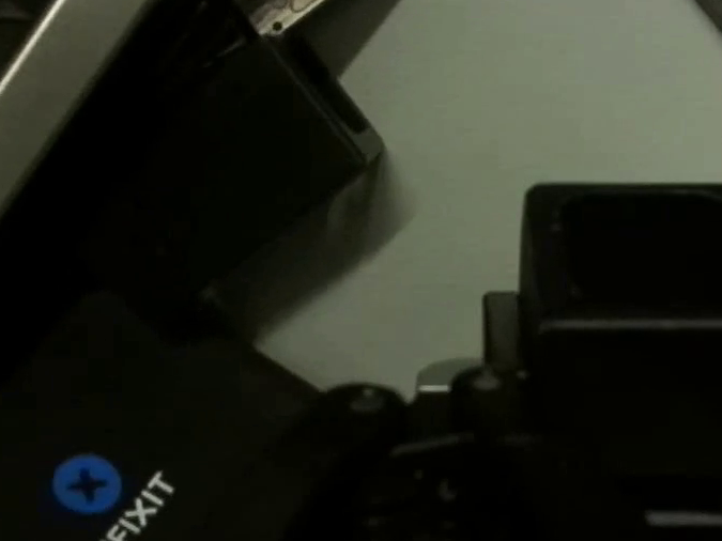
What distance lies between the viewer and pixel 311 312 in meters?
0.291

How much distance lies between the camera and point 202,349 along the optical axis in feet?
0.899

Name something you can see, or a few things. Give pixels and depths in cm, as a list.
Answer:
- black block (680, 359): 11.6 cm

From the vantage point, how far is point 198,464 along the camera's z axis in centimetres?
28.0

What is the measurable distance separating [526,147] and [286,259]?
94 millimetres

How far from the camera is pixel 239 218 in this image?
23.5cm

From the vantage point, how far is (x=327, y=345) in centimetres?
29.4

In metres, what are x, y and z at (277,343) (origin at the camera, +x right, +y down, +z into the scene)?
(-0.029, 0.027, 0.296)

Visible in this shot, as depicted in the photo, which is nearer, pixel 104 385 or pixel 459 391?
pixel 459 391

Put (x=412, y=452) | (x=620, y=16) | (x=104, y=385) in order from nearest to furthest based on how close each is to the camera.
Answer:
(x=412, y=452) → (x=620, y=16) → (x=104, y=385)

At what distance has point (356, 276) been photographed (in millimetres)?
284

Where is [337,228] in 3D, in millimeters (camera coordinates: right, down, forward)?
(-8, -15, 280)

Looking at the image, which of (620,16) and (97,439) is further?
(97,439)

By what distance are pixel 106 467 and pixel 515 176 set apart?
0.168m

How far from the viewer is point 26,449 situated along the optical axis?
27.9 cm

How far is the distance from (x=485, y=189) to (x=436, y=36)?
0.178ft

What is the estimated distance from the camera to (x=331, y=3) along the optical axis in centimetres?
25.6

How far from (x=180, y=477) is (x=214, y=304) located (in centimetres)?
5.9
